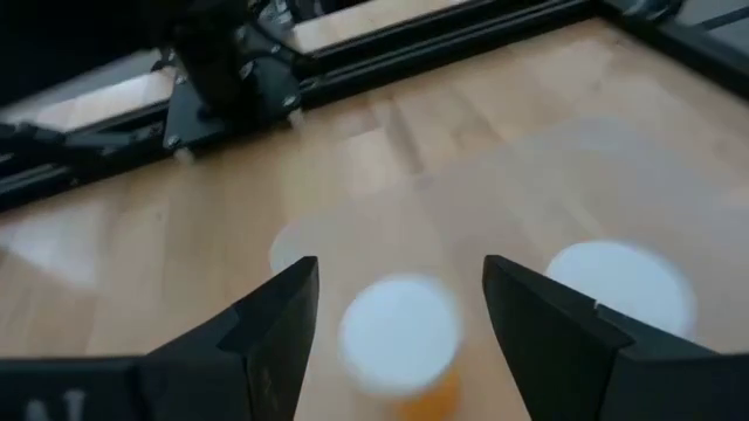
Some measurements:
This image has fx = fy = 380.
Q: Forward distance along the approach axis, fingertips to the white cap seen at (x=398, y=330)? Tell me briefly.
A: 1.1 centimeters from the fingertips.
Q: Going by the picture from the wrist, should the gripper shift up or shift down to point at the white cap seen at (x=398, y=330)? Answer in a sentence.
A: The answer is down.
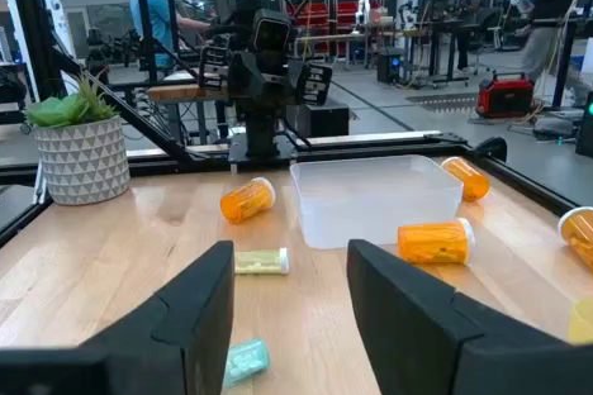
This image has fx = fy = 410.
Q: Forward distance along the approach axis, fingertips to the yellowish bottle seen at (x=261, y=263)? Tell me briefly.
A: 27.5 centimeters from the fingertips.
Q: Going by the picture from the wrist, should the gripper shift up or shift down to point at the yellowish bottle seen at (x=261, y=263)? Answer in a sentence.
A: The answer is down.
